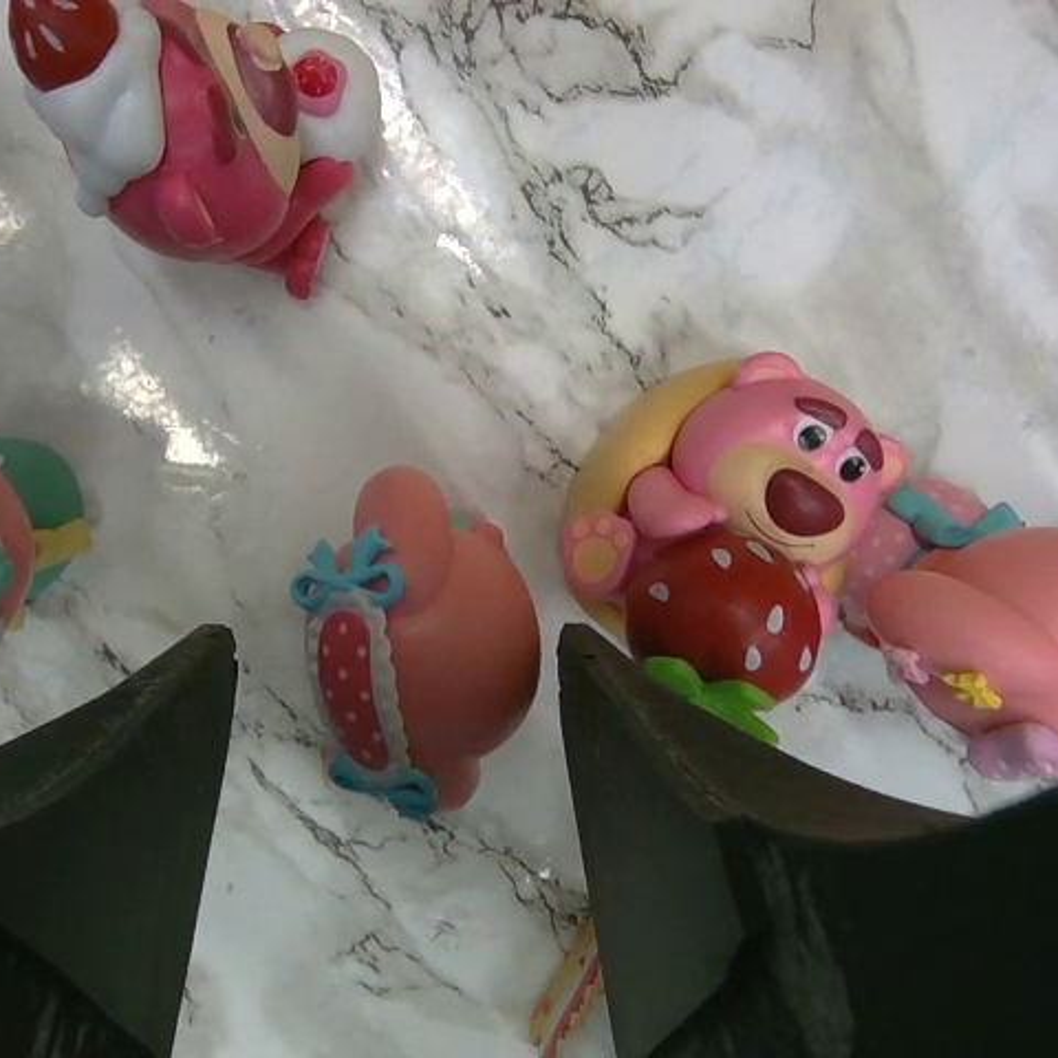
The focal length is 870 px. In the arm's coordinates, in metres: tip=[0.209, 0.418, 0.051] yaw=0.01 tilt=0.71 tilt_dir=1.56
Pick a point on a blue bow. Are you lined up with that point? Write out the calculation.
Blue bow: at (375, 571)
Going straight down, the gripper lands at: (393, 648)
Gap right in the picture ≈ -0.002 m
Gap up in the picture ≈ 0.017 m
Picture right, in the arm's axes = (cos(yaw), sin(yaw)) = (cos(0.01), sin(0.01)) = (1.000, 0.010)
Picture up, in the arm's axes = (-sin(yaw), cos(yaw)) = (-0.010, 1.000)
Move = gap right × picture right + gap up × picture up = -0.002 × (1.000, 0.010) + 0.017 × (-0.010, 1.000) = (-0.002, 0.017) m
Target = tip + move = (0.209, 0.418) + (-0.002, 0.017) = (0.207, 0.435) m
Distance to move = √((-0.002)² + 0.017²) = 0.017 m
Lined up (within 0.02 m)? 0.017 < 0.02, so yes
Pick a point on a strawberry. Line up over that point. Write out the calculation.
Strawberry: at (726, 609)
Going straight down, the gripper lands at: (393, 648)
Gap right in the picture ≈ 0.051 m
Gap up in the picture ≈ 0.010 m
Picture right, in the arm's axes = (cos(yaw), sin(yaw)) = (cos(0.01), sin(0.01)) = (1.000, 0.010)
Picture up, in the arm's axes = (-sin(yaw), cos(yaw)) = (-0.010, 1.000)
Move = gap right × picture right + gap up × picture up = 0.051 × (1.000, 0.010) + 0.010 × (-0.010, 1.000) = (0.051, 0.011) m
Target = tip + move = (0.209, 0.418) + (0.051, 0.011) = (0.260, 0.429) m
Distance to move = √(0.051² + 0.011²) = 0.052 m
Already lined up (within 0.02 m)? 0.052 ≥ 0.02, so no
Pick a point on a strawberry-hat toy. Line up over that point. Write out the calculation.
Strawberry-hat toy: at (192, 122)
Going straight down, the gripper lands at: (393, 648)
Gap right in the picture ≈ -0.025 m
Gap up in the picture ≈ 0.078 m
Picture right, in the arm's axes = (cos(yaw), sin(yaw)) = (cos(0.01), sin(0.01)) = (1.000, 0.010)
Picture up, in the arm's axes = (-sin(yaw), cos(yaw)) = (-0.010, 1.000)
Move = gap right × picture right + gap up × picture up = -0.025 × (1.000, 0.010) + 0.078 × (-0.010, 1.000) = (-0.026, 0.078) m
Target = tip + move = (0.209, 0.418) + (-0.026, 0.078) = (0.183, 0.496) m
Distance to move = √((-0.026)² + 0.078²) = 0.082 m
Already lined up (within 0.02 m)? 0.082 ≥ 0.02, so no
